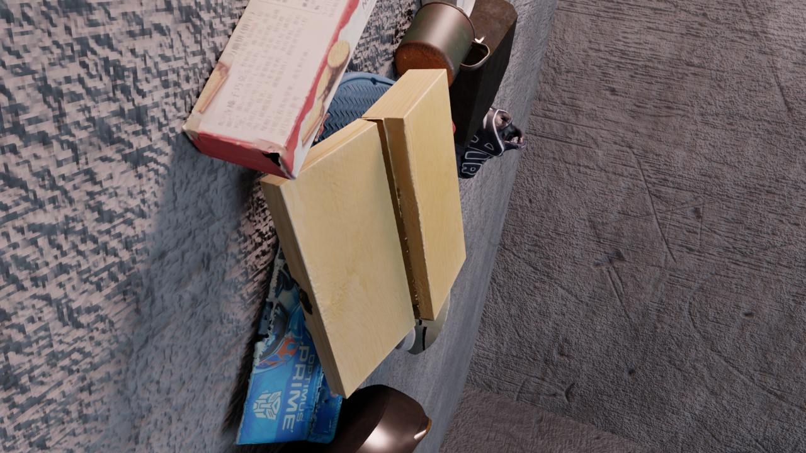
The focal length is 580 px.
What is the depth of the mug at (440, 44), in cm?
72.9
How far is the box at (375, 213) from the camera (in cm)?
58.8
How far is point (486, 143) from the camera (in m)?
1.119
